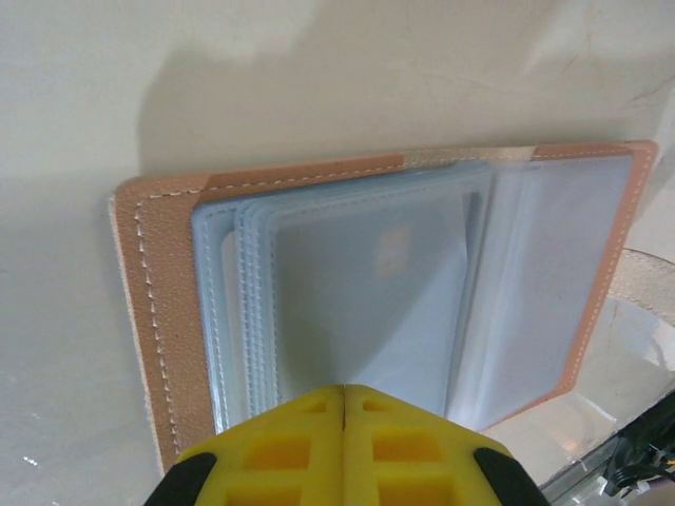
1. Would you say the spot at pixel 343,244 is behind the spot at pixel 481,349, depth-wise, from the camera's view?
Nope
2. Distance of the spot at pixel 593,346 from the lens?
Its depth is about 200 mm.
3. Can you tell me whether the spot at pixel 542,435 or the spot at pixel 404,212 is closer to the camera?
The spot at pixel 404,212 is nearer the lens.
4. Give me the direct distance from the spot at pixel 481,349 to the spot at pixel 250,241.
About 84 mm, straight-line.
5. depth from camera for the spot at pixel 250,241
Roughly 75 mm.
